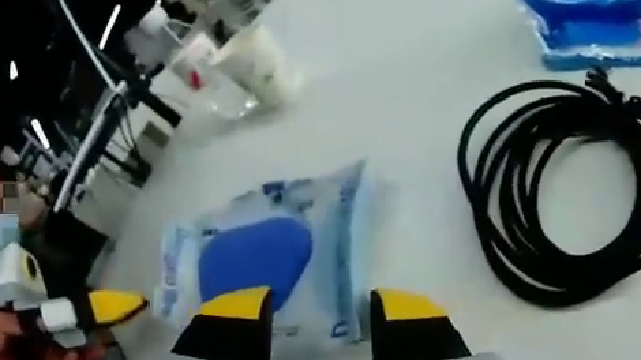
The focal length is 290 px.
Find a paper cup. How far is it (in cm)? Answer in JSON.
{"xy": [251, 59], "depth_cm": 26.4}
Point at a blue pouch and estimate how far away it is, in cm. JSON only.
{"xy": [291, 236], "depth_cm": 17.4}
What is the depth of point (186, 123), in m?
0.515
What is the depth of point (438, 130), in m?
0.167
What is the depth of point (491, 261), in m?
0.102
